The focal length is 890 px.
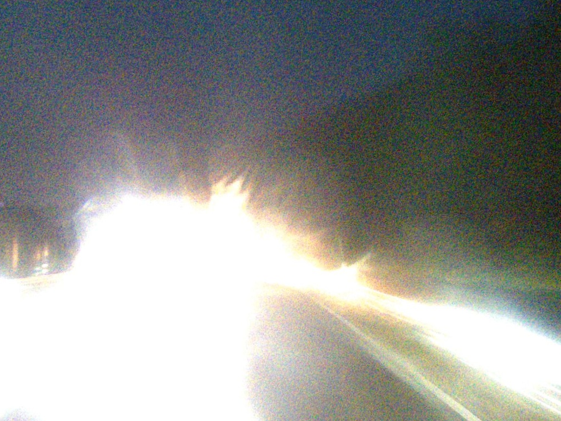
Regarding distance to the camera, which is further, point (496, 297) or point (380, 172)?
point (380, 172)

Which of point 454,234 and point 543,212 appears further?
point 454,234

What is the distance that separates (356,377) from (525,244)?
1123 centimetres

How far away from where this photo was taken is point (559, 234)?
20325 mm

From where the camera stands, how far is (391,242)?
44.3 m

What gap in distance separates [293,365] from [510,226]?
14.1 meters

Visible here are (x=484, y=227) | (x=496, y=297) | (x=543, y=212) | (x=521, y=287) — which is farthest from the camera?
(x=484, y=227)

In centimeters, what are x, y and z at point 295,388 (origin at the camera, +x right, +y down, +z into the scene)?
(18, 193, 1007)

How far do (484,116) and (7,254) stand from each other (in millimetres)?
16104

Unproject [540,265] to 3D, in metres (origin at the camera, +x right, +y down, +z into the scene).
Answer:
(5.49, 1.11, 18.73)

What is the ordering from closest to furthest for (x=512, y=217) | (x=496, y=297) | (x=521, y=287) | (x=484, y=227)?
(x=521, y=287)
(x=496, y=297)
(x=512, y=217)
(x=484, y=227)

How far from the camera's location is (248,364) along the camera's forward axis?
12459mm

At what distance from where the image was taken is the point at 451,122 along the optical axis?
1880 inches

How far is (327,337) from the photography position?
16416mm

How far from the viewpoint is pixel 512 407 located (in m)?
8.46

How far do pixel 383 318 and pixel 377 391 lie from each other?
8.63m

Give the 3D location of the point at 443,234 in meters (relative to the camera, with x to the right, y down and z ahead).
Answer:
(6.21, 0.89, 33.85)

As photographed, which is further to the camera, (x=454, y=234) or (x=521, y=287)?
(x=454, y=234)

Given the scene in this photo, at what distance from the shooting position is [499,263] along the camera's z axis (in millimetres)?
21581

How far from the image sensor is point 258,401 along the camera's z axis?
943cm

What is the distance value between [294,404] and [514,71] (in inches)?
881

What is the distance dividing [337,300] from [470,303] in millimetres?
8167

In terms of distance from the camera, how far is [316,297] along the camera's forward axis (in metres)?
30.4
